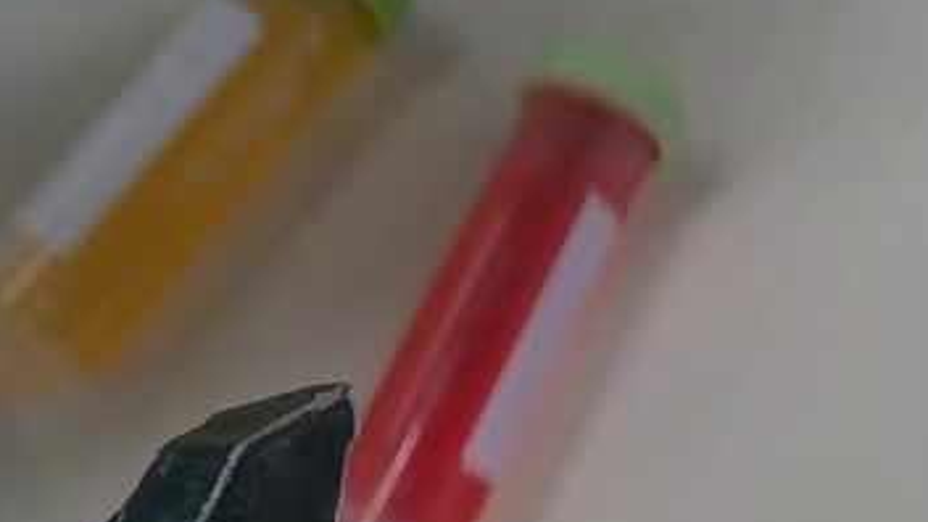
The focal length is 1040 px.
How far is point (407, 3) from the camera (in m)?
0.220
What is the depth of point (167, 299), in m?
0.206
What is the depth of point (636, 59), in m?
0.221
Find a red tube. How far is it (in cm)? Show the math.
Pixel: (460, 394)
Edge pixels: (428, 297), (556, 360)
Size in the image = sqrt((556 - 428)^2 + (360 - 297)^2) = 143 px
Physical size ≈ 2.8 cm
Depth = focal length * physical size / size in the image = 1040 * 2.8 / 143 = 20.4 cm
